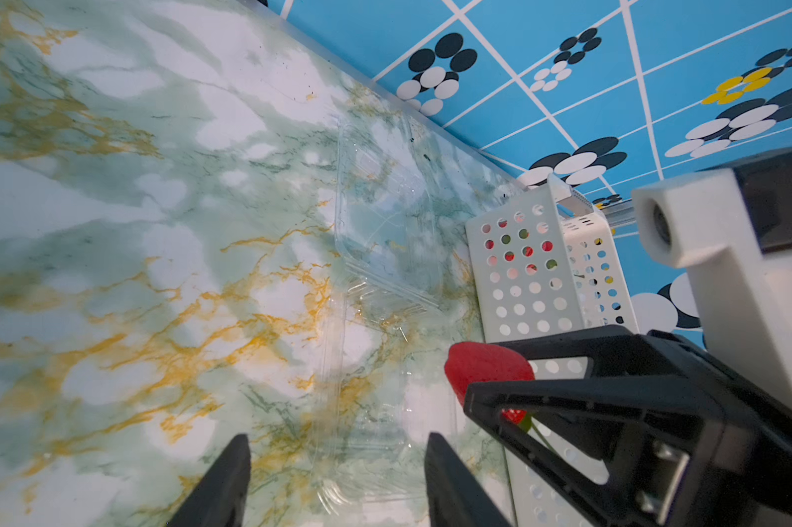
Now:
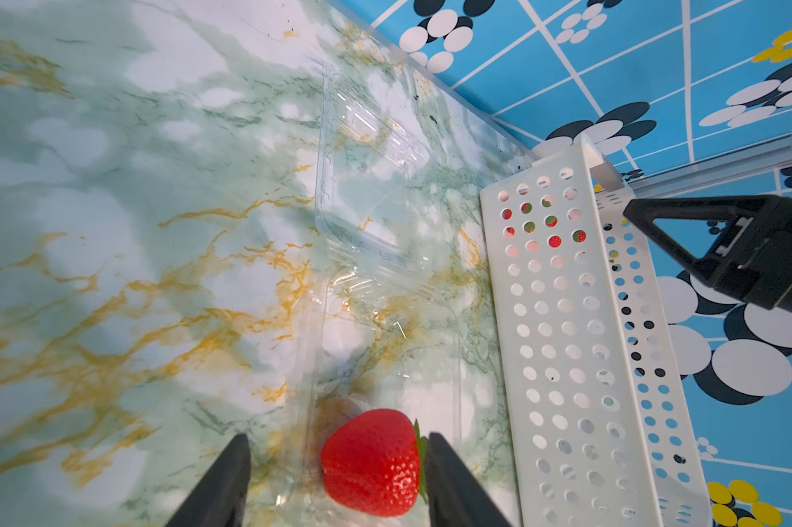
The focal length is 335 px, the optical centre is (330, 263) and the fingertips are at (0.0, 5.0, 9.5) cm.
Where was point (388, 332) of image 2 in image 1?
[393, 337]
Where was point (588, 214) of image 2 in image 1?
[558, 245]
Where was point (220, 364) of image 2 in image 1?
[265, 357]
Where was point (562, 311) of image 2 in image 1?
[541, 331]
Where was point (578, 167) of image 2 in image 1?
[547, 205]
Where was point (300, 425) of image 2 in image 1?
[326, 409]
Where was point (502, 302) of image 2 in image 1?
[489, 317]
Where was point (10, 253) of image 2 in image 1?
[126, 271]
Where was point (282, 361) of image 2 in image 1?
[310, 357]
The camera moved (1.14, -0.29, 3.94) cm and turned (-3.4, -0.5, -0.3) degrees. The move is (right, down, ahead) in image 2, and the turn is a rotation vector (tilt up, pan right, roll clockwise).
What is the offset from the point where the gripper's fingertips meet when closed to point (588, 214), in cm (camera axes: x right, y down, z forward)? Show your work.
Match in image 1: (558, 245)
Lens distortion: small
With the camera's turn undone = (558, 245) rotated by (3.4, 0.5, 0.3) degrees = (564, 226)
Parallax in x = 564 - 588 = -24 px
Pixels from centre = 564 - 330 = 234 px
Depth = (focal length × move right - pixels from centre × move ahead) / parallax = (335 × 1.14 - 234 × 3.94) / (-24) = (381.9 - 921.96) / (-24) = -540.06 / (-24) = 22.5 cm
Right of the camera ≈ 17.2 cm
Down from the camera ≈ -3.1 cm
From the fingertips = (right, down, depth) - fingertips = (17.2, -3.1, 22.5) - (0.0, 5.0, 9.5) = (17.2, -8.1, 13.0) cm
Between the fingers? no
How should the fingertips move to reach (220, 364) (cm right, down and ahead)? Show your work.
Match in image 1: (265, 357)
Lens distortion: small
With the camera's turn undone = (265, 357) rotated by (3.4, 0.5, 0.3) degrees = (269, 335)
Parallax in x = 269 - 220 = 49 px
Pixels from centre = 269 - 330 = -61 px
Depth = (focal length × move right - pixels from centre × move ahead) / parallax = (335 × 1.14 - (-61) × 3.94) / 49 = (381.9 - (-240.34)) / 49 = 622.24 / 49 = 12.7 cm
Right of the camera ≈ -4.2 cm
Down from the camera ≈ 3.6 cm
From the fingertips = (right, down, depth) - fingertips = (-4.2, 3.6, 12.7) - (0.0, 5.0, 9.5) = (-4.2, -1.4, 3.2) cm
Between the fingers? no
